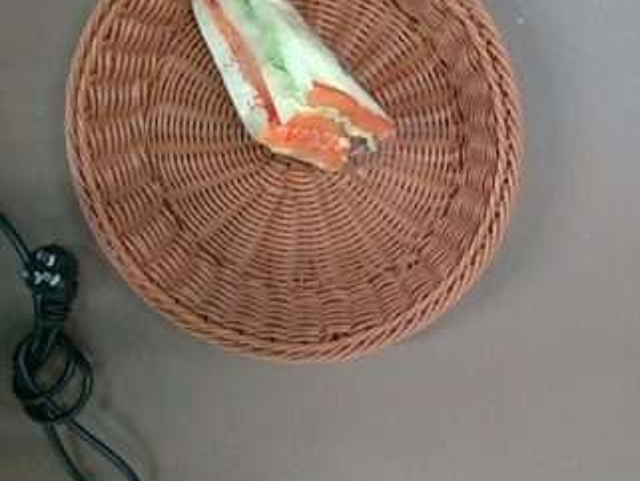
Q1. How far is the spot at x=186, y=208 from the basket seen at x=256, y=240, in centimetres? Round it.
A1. 5 cm

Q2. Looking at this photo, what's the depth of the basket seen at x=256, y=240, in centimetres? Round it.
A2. 56 cm

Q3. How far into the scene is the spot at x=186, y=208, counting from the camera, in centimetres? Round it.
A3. 57 cm

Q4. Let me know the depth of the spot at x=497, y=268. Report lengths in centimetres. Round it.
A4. 55 cm

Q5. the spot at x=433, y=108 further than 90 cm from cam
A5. no

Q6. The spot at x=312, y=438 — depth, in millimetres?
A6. 611 mm

